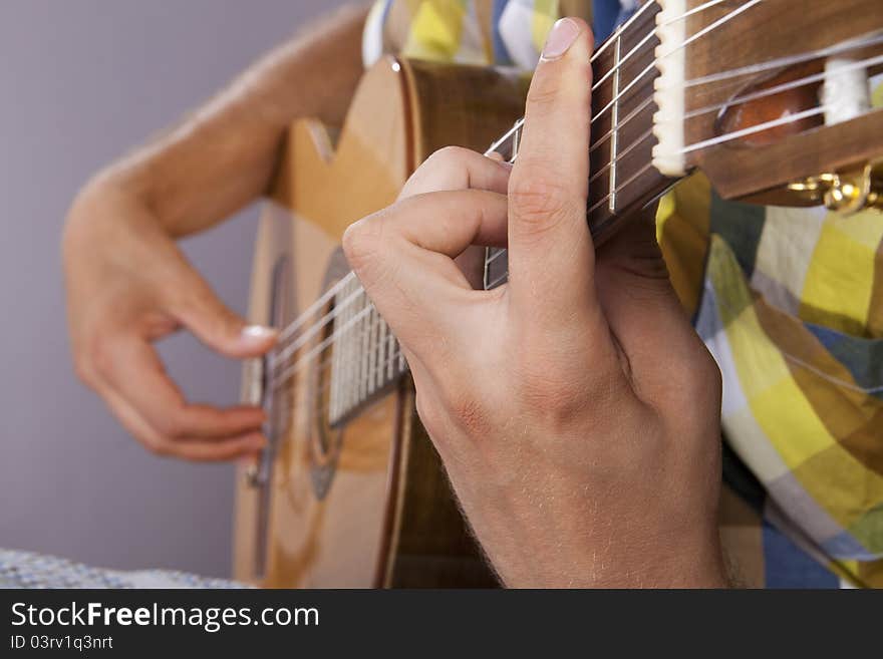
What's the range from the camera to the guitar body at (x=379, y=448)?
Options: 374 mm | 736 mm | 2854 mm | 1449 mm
736 mm
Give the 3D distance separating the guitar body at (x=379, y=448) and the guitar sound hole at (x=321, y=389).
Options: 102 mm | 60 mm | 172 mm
102 mm
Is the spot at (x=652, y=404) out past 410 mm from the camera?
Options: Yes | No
Yes
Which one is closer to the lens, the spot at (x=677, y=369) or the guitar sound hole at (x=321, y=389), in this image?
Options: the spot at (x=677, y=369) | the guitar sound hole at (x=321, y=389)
the spot at (x=677, y=369)
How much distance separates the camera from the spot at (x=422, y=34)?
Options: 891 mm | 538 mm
891 mm
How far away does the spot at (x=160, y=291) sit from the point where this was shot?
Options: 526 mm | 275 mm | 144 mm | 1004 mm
1004 mm
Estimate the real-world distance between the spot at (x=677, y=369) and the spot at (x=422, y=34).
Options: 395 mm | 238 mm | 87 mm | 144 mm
395 mm
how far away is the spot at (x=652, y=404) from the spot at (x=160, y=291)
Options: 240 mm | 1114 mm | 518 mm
518 mm
